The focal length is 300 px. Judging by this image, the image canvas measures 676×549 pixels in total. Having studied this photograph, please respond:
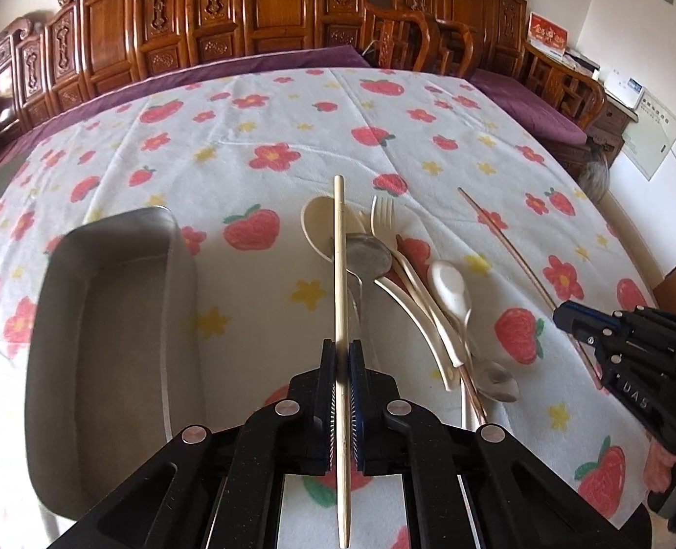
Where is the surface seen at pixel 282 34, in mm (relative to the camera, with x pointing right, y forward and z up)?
(-214, 858, 906)

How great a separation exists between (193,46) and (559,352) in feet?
4.368

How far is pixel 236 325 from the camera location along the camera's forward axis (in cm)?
20.0

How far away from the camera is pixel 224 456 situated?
6.6cm

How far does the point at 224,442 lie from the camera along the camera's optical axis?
7.1 cm

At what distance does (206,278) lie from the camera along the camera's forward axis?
219mm

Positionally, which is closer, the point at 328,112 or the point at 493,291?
the point at 493,291

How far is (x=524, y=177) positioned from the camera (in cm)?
33.6

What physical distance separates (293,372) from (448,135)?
0.367 m

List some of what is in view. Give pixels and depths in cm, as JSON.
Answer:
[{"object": "pale chopstick", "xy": [341, 284], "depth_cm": 13.8}, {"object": "metal tray", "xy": [113, 348], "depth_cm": 17.7}]

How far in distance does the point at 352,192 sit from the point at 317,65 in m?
0.771

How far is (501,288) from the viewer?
0.232 m

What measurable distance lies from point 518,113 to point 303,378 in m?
0.976

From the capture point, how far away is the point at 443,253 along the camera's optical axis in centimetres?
24.9

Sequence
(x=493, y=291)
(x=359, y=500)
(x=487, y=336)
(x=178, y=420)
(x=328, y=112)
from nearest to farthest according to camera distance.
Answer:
(x=178, y=420) → (x=359, y=500) → (x=487, y=336) → (x=493, y=291) → (x=328, y=112)

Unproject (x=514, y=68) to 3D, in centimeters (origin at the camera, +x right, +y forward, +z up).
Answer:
(86.2, 102.8, 101.7)

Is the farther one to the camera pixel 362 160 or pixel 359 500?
pixel 362 160

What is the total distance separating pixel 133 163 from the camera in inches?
11.92
